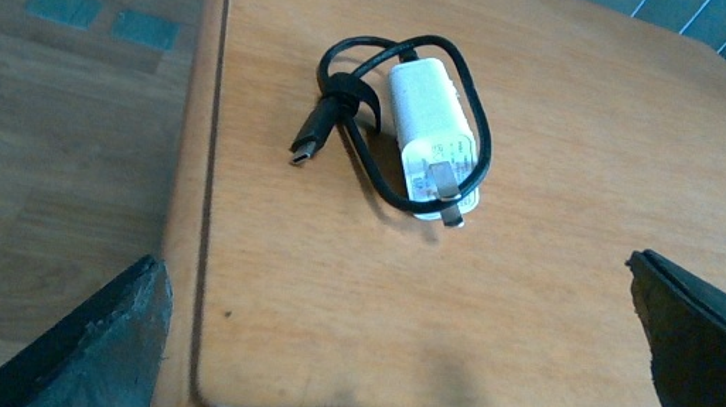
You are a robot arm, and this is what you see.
1. Distance from the jaw tips to the charger at [430, 137] along the approach axis?
Estimated 0.086 m.
